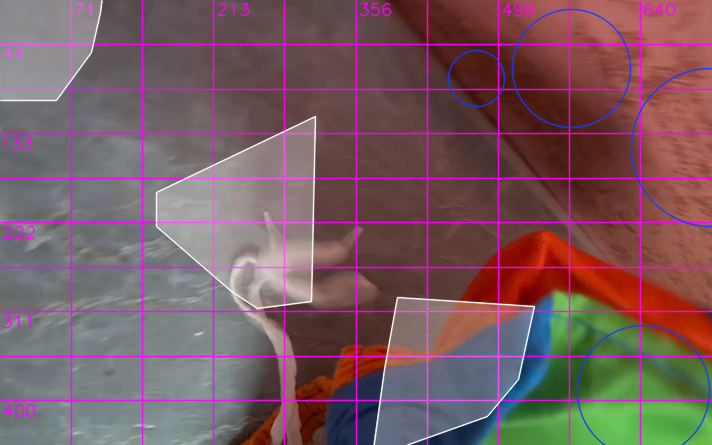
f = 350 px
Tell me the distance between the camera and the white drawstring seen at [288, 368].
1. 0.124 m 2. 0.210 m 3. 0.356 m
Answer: 2. 0.210 m
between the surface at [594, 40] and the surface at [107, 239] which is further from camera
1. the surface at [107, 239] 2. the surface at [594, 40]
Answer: 2. the surface at [594, 40]
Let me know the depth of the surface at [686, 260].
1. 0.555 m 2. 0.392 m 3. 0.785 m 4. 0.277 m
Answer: 2. 0.392 m
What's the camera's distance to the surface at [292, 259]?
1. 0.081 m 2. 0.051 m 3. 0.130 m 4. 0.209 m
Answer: 4. 0.209 m
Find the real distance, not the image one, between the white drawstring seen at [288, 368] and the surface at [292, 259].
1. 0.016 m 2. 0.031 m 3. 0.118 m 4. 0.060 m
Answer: 4. 0.060 m
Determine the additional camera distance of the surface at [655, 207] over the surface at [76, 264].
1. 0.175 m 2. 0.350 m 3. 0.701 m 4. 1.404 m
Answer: 1. 0.175 m
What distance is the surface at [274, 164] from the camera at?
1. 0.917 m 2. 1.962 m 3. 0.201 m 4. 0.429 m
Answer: 3. 0.201 m
